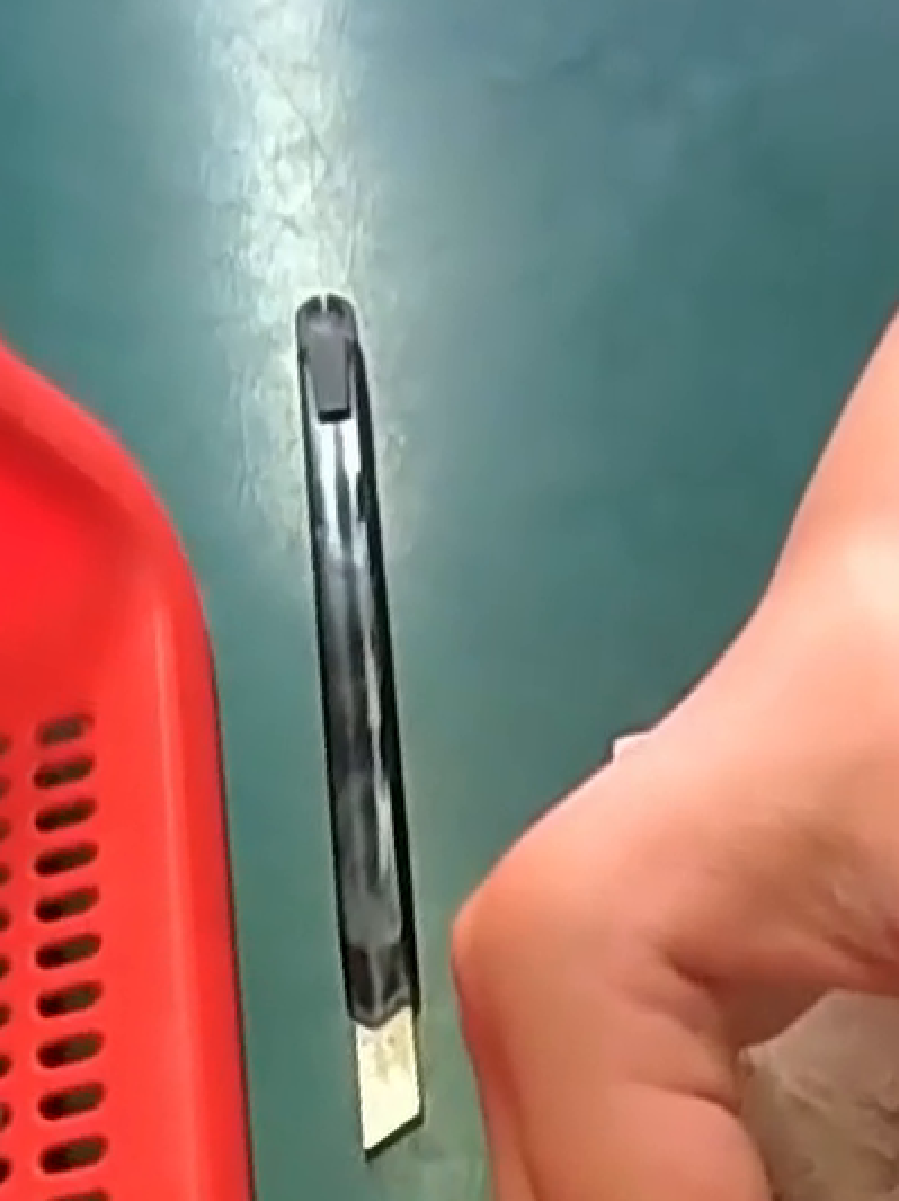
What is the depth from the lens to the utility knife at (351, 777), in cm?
27.2
